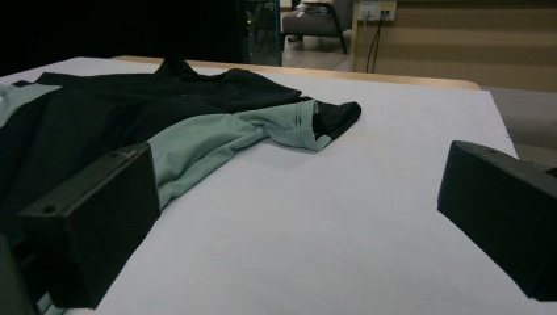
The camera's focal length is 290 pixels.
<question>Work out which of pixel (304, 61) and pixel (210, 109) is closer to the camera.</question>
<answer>pixel (210, 109)</answer>
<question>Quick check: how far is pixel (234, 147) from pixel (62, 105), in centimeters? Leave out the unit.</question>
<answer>20.5</answer>
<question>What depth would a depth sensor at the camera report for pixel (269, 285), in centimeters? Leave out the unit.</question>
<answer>15.3</answer>
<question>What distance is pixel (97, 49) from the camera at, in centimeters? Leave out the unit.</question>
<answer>100.3</answer>
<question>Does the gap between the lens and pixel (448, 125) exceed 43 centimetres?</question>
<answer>Nope</answer>
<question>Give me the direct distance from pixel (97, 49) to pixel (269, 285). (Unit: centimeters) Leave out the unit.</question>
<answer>115.3</answer>
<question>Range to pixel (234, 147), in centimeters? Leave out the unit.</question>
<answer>26.3</answer>
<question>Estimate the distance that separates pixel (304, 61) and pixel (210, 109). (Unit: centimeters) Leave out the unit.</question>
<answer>300.9</answer>
